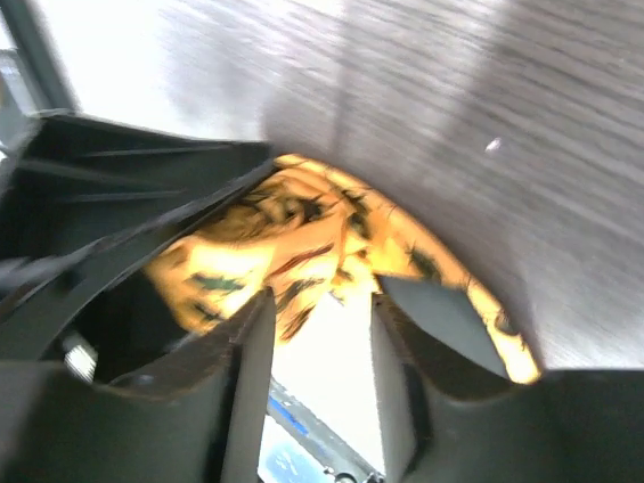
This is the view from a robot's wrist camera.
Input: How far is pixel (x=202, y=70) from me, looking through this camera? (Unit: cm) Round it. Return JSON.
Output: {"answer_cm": 18}
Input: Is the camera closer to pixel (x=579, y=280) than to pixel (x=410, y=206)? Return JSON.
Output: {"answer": true}
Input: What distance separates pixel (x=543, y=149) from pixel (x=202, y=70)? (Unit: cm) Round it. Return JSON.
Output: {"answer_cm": 13}
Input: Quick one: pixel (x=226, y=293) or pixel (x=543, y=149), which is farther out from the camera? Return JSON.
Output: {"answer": "pixel (x=226, y=293)"}
